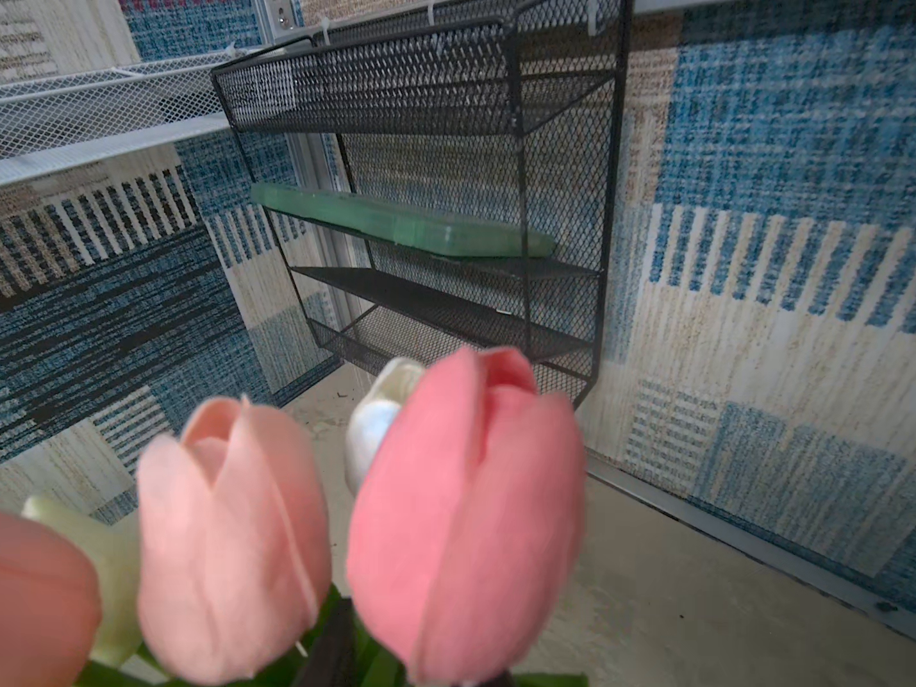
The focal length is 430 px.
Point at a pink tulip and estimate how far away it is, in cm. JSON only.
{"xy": [237, 564], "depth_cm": 7.0}
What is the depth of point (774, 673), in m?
0.307
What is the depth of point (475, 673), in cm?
6.5
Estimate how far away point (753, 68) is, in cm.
26.2
